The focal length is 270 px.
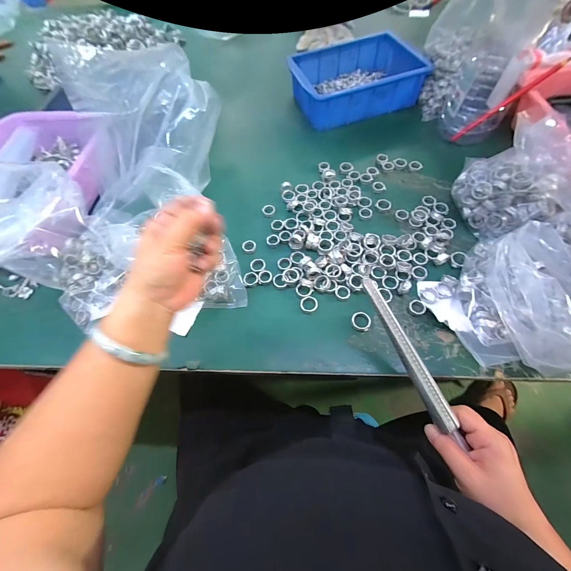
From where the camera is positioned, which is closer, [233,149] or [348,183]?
[348,183]

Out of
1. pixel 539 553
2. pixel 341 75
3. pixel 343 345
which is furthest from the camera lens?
pixel 341 75

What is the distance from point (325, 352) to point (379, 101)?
0.50 meters

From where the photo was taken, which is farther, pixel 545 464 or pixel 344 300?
pixel 545 464

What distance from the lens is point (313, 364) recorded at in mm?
329

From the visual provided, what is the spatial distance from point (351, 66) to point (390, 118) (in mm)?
162

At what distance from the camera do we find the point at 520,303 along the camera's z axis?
0.27 meters

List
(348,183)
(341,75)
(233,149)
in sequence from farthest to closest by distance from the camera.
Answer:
(341,75) > (233,149) > (348,183)

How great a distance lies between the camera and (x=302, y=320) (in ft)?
1.17

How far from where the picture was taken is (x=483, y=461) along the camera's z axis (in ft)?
0.85

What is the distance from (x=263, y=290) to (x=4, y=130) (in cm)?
55.6

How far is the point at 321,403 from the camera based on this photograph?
0.97m

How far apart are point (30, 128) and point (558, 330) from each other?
83.3 cm

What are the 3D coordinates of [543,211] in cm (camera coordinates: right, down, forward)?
(33.4, -9.6, 34.4)

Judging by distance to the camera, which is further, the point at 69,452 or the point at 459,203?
the point at 459,203

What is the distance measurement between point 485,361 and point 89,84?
570mm

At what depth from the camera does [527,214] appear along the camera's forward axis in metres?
0.35

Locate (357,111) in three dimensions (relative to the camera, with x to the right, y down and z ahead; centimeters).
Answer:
(14.1, -34.0, 52.0)

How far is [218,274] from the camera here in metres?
0.38

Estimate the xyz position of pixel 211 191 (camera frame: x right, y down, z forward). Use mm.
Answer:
(-128, -164, 463)

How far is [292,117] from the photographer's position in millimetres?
564

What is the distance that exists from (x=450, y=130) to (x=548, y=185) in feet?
0.74

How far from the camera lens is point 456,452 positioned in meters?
0.27
